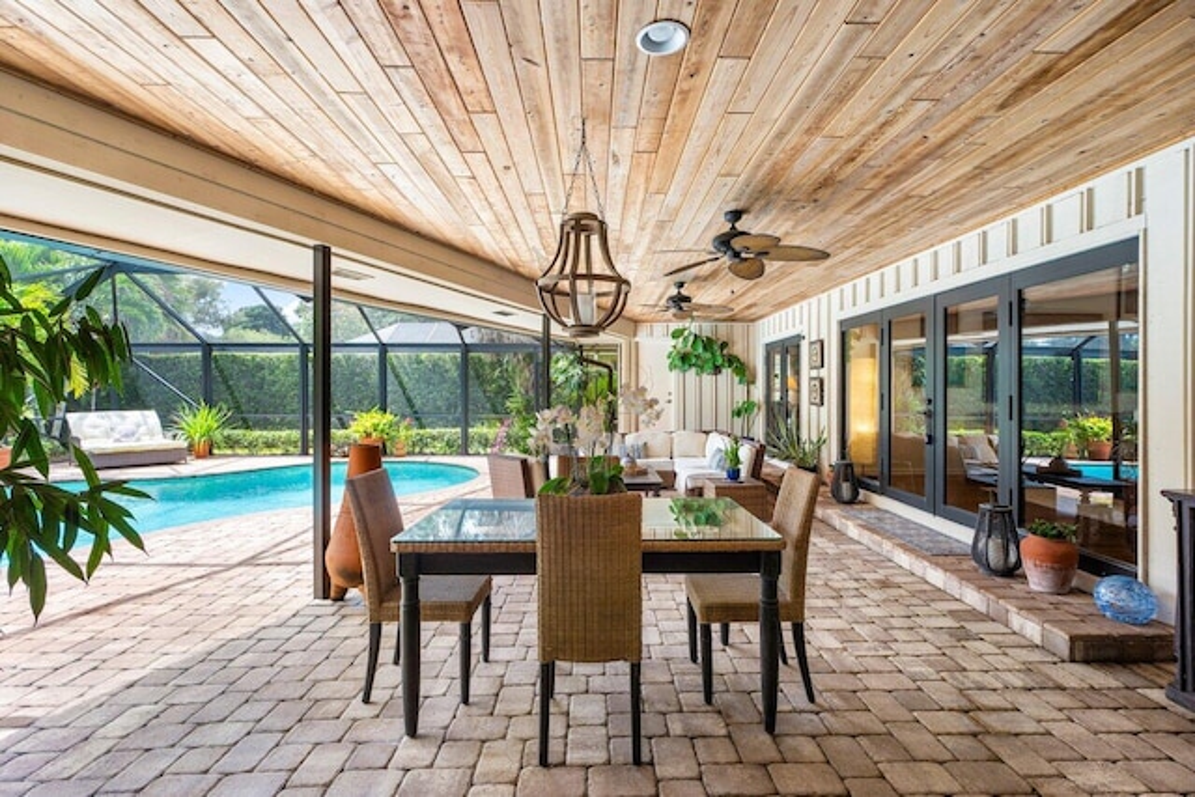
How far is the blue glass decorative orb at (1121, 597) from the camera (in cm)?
316.8
